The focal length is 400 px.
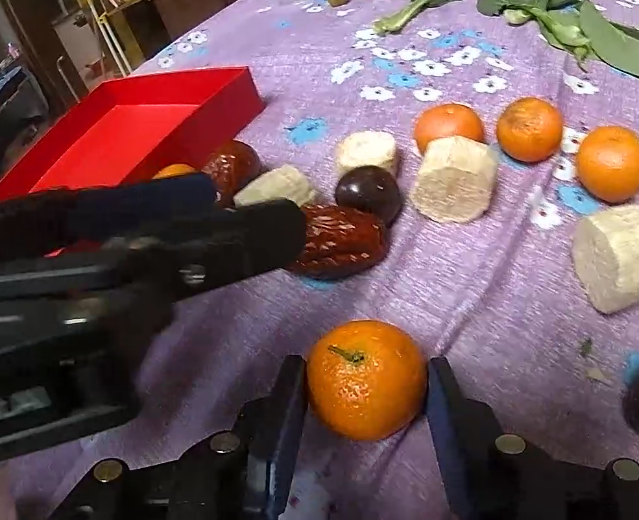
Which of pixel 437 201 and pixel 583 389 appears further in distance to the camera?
pixel 437 201

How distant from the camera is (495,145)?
183 mm

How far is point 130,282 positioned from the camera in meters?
0.071

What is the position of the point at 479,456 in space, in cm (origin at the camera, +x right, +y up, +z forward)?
(3.3, -4.1, 7.1)

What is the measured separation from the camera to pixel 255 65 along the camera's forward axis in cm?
32.3

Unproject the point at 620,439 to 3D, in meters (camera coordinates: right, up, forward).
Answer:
(0.095, -0.058, 0.091)

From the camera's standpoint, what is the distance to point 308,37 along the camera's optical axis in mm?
340

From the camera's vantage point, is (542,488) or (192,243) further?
(192,243)

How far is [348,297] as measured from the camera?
0.154 meters

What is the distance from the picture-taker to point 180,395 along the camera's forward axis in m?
0.146

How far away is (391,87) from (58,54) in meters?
3.925

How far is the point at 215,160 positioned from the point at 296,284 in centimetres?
8.1

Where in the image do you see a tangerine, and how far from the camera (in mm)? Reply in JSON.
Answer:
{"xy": [366, 379], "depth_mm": 102}

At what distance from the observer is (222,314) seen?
0.165m

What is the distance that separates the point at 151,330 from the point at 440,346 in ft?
0.321

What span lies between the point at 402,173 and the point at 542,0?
0.265 meters

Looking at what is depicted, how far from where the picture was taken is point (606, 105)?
7.19 inches

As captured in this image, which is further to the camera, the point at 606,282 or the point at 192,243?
the point at 606,282
